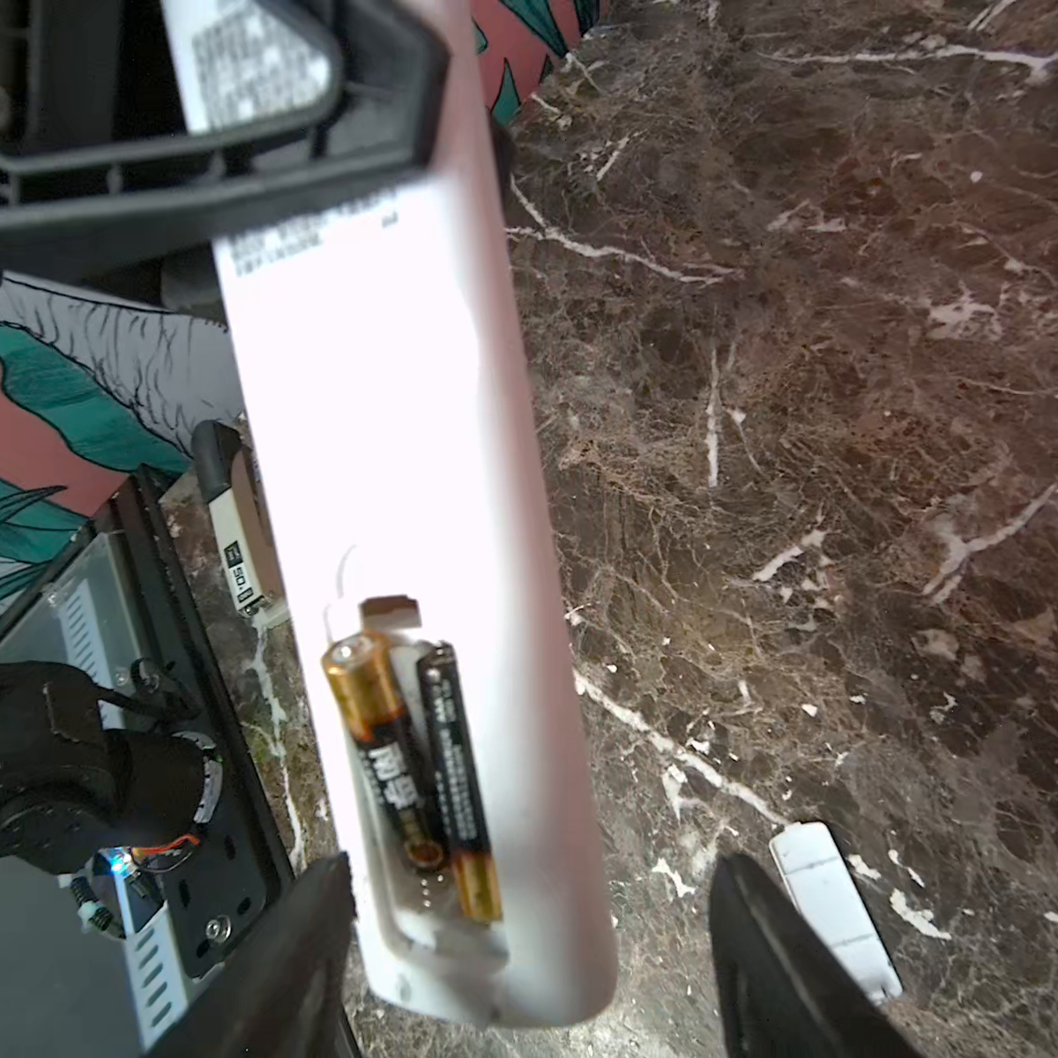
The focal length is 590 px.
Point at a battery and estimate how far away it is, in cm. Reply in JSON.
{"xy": [360, 659], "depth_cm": 9.3}
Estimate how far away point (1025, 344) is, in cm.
28.4
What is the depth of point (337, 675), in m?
0.09
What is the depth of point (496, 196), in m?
0.09
